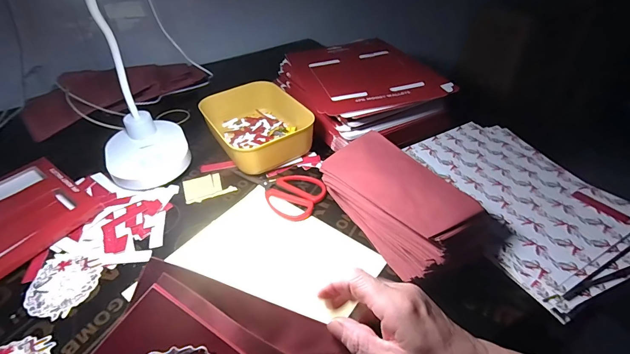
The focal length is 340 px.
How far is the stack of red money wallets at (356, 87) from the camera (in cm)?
61.9
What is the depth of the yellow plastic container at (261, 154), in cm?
57.6
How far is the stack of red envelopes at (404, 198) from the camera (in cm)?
41.2
